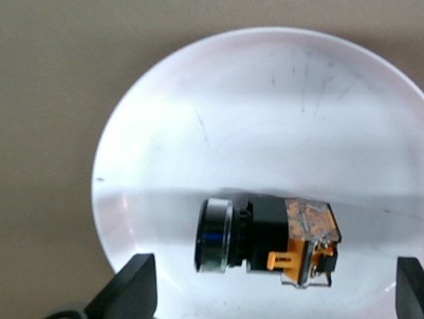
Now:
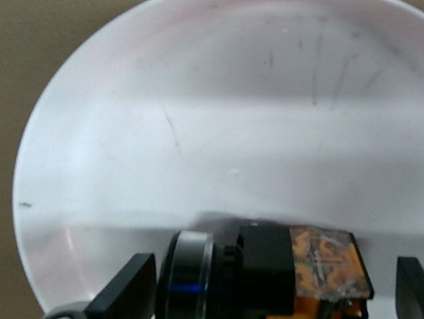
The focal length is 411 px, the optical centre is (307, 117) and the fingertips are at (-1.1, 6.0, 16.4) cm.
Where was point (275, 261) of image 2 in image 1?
[275, 218]
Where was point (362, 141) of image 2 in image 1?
[335, 137]
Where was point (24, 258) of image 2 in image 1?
[96, 217]
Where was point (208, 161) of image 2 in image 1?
[227, 150]
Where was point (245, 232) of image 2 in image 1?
[254, 201]
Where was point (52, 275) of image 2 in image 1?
[113, 230]
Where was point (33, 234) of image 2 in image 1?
[103, 201]
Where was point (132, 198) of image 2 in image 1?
[172, 176]
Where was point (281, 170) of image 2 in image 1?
[279, 157]
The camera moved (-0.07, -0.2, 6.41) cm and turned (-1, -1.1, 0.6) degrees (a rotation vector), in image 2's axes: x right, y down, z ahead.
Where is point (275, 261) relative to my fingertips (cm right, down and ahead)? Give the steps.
Same point in image 1: (275, 218)
Lens distortion: small
Without the rotation = (275, 218) rotated by (1, 1.1, -0.6) degrees = (284, 211)
Shift in y = 211 − 261 = -50 px
Pixels from centre = 211 − 117 = 94 px
Depth = (focal length × move down − pixels from centre × move ahead) ÷ shift = (411 × (-0.2) − 94 × 6.41) ÷ (-50) = (-82.2 − 602.54) ÷ (-50) = -684.74 ÷ (-50) = 13.7 cm
Right of the camera = (x − centre x) × depth ÷ focal length = (275 − 307) × 13.7 ÷ 411 = -1.1 cm
Down from the camera = (y − centre y) × depth ÷ focal length = (261 − 117) × 13.7 ÷ 411 = 4.8 cm
Offset = (right, down, depth) − fingertips = (-1.1, 4.8, 13.7) − (-1.1, 6.0, 16.4) = (0.0, -1.2, -2.7) cm
If I closed now, would that point be between the fingertips? maybe
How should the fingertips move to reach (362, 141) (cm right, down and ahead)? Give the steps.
Same point in image 1: (335, 137)
Lens distortion: small
Without the rotation = (335, 137) rotated by (1, 1.1, -0.6) degrees = (343, 130)
Shift in x = 343 − 362 = -19 px
Pixels from centre = 343 − 307 = 36 px
Depth = (focal length × move right − pixels from centre × move ahead) ÷ shift = (411 × (-0.07) − 36 × 6.41) ÷ (-19) = (-28.77 − 230.76) ÷ (-19) = -259.53 ÷ (-19) = 13.7 cm
Right of the camera = (x − centre x) × depth ÷ focal length = (362 − 307) × 13.7 ÷ 411 = 1.8 cm
Down from the camera = (y − centre y) × depth ÷ focal length = (141 − 117) × 13.7 ÷ 411 = 0.8 cm
Offset = (right, down, depth) − fingertips = (1.8, 0.8, 13.7) − (-1.1, 6.0, 16.4) = (2.9, -5.2, -2.7) cm
If I closed now, would that point be between the fingertips? no
